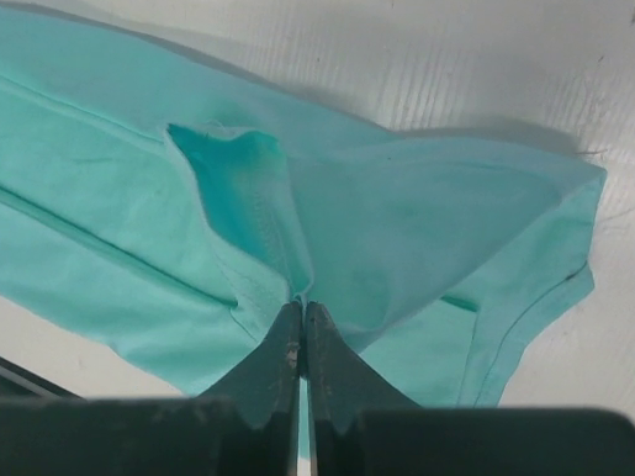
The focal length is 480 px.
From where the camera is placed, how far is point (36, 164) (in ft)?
1.284

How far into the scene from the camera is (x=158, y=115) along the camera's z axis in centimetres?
33.7

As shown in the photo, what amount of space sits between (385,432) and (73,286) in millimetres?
444

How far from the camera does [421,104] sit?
279 mm

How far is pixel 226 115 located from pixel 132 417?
30.4 cm

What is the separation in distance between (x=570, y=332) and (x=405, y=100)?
0.171 meters

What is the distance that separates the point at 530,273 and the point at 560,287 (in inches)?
0.83

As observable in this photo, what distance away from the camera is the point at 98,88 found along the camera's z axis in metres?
0.348

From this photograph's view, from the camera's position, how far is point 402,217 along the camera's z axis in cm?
29.0

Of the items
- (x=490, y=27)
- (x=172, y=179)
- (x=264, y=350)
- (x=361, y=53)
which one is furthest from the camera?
(x=172, y=179)

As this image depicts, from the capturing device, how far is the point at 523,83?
0.849 ft

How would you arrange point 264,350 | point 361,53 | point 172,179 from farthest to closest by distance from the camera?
point 172,179 > point 361,53 > point 264,350

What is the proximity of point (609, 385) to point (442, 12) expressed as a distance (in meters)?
0.239

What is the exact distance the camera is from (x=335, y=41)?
0.934 ft

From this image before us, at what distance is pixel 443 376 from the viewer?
307mm

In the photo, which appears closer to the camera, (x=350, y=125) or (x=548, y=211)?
(x=548, y=211)

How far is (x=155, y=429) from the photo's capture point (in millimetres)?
32

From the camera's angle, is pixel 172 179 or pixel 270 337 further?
pixel 172 179

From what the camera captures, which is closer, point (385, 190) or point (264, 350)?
point (264, 350)

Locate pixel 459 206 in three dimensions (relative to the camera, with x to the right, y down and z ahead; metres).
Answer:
(0.081, -0.018, 0.277)

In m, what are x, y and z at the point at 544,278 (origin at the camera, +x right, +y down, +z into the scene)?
(0.129, 0.023, 0.275)

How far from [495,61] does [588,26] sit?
0.045m

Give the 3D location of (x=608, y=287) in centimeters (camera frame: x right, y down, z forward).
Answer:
(16.6, 2.9, 27.4)
